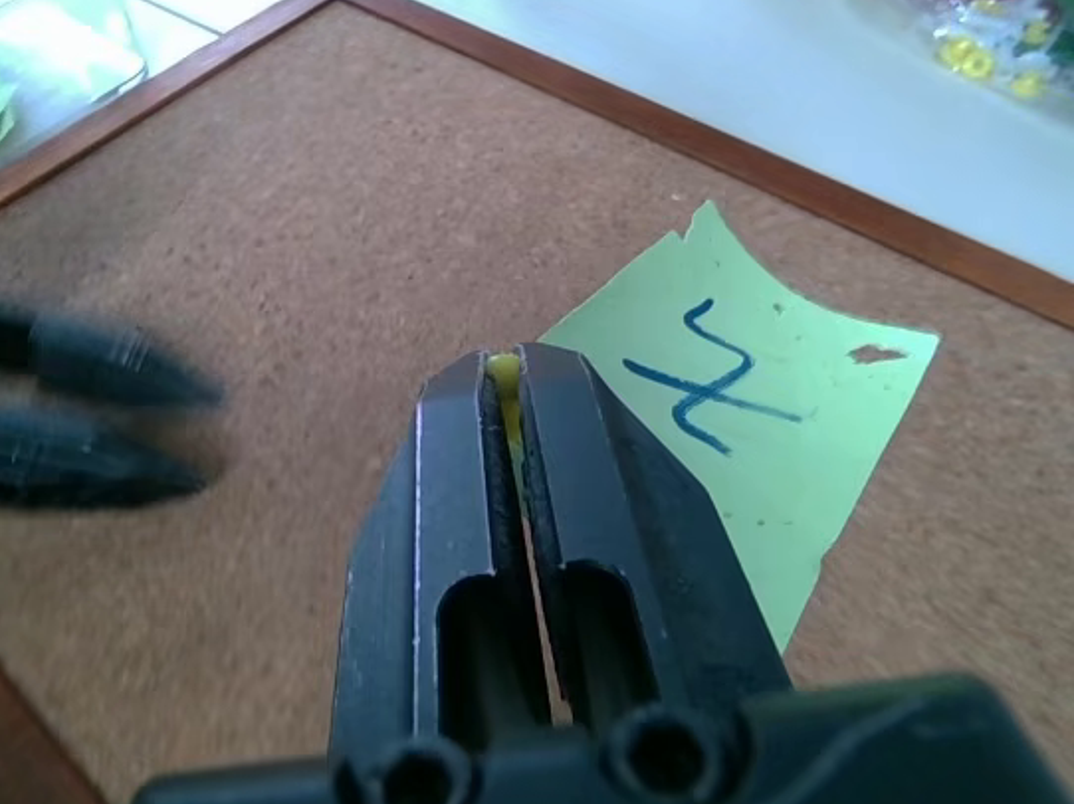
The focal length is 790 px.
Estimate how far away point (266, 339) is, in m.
0.243
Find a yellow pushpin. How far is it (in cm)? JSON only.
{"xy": [500, 377], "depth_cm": 9.0}
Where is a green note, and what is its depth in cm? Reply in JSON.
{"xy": [736, 412], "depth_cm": 22.1}
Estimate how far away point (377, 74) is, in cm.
32.3
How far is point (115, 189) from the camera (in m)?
0.286
